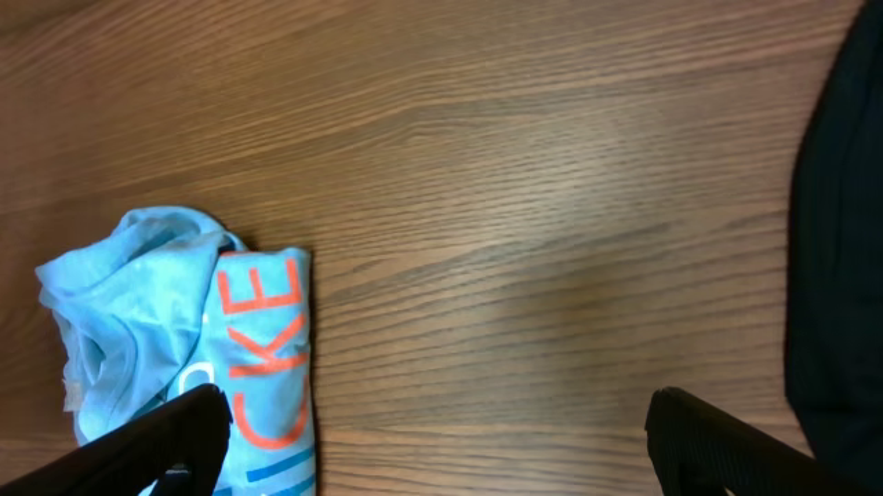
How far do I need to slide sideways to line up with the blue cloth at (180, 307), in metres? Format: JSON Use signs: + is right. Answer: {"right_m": -0.184}
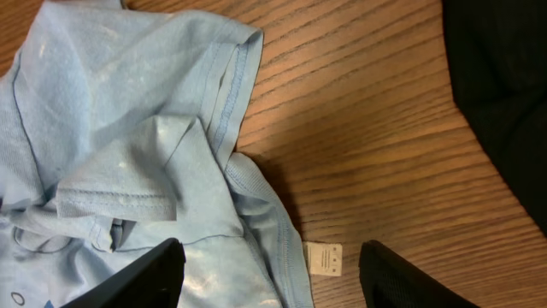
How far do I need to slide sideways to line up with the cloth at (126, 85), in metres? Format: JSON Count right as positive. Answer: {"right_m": -0.089}
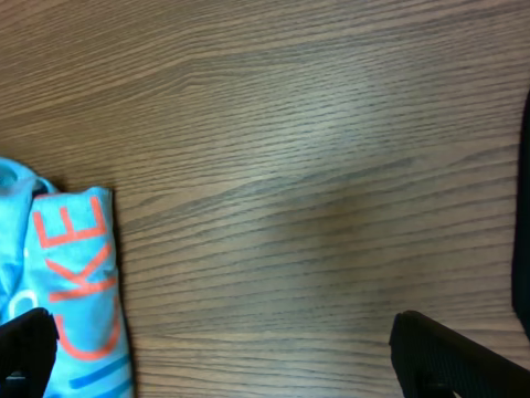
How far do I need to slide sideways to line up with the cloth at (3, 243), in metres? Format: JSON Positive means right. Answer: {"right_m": -0.188}
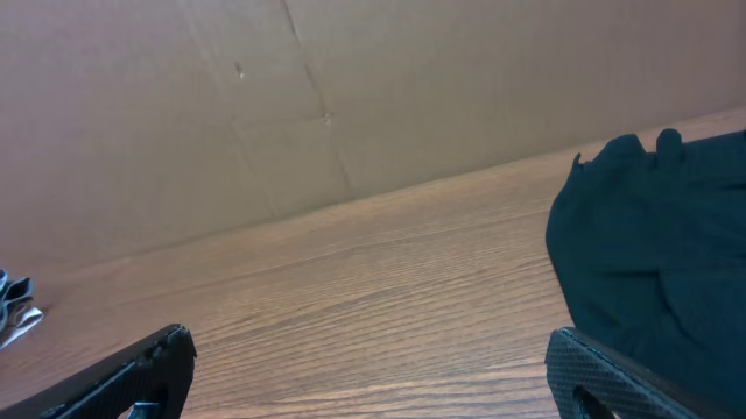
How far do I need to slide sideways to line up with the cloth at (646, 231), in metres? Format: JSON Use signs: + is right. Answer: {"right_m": 0.265}
